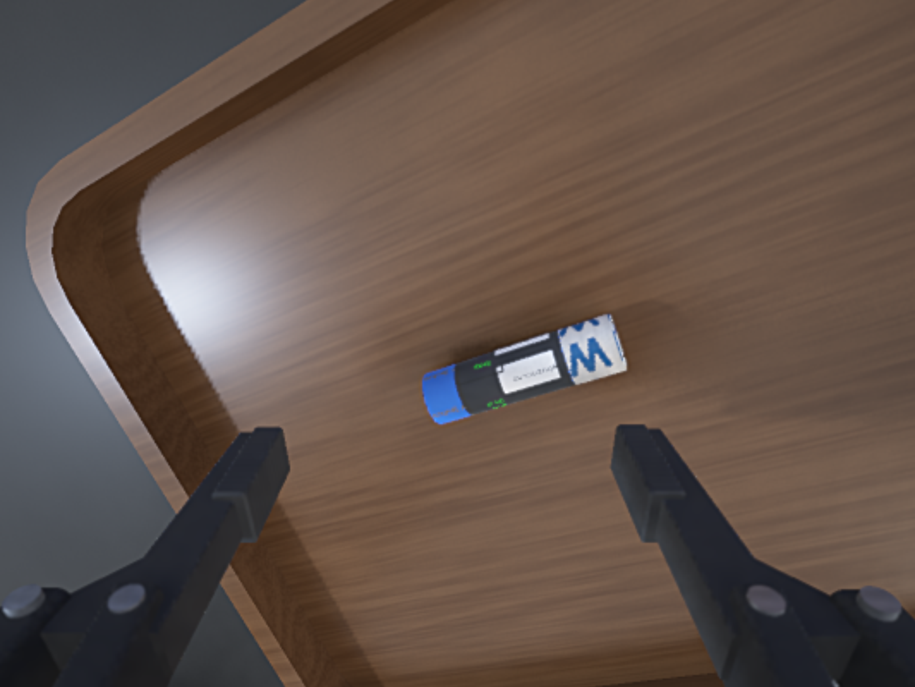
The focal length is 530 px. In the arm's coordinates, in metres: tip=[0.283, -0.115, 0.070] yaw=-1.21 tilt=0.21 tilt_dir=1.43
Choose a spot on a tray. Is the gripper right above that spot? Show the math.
Tray: pixel (663, 182)
Where the gripper would land: (463, 413)
Gap right in the image ≈ 0.044 m
Gap up in the image ≈ 0.055 m
Image right, in the arm's axes = (cos(yaw), sin(yaw)) = (cos(-1.21), sin(-1.21)) = (0.353, -0.936)
Image up, in the arm's axes = (-sin(yaw), cos(yaw)) = (0.936, 0.353)
Move = gap right * image right + gap up * image up = 0.044 * (0.353, -0.936) + 0.055 * (0.936, 0.353) = (0.067, -0.022) m
Goal = tip + move = (0.283, -0.115) + (0.067, -0.022) = (0.350, -0.137) m
Length of the move = sqrt(0.067^2 + (-0.022)^2) = 0.071 m
Lined up (within 0.02 m)? 0.071 >= 0.02, so no
